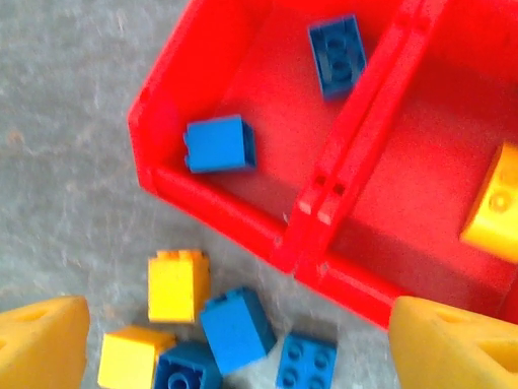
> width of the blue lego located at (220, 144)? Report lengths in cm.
Just about 4.5 cm.
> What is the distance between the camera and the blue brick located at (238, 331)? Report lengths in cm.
23.9 cm.
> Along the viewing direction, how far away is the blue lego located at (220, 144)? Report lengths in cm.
About 26.0 cm from the camera.
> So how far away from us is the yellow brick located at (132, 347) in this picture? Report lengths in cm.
Depth: 25.7 cm.
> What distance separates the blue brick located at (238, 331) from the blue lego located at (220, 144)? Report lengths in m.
About 0.116 m.
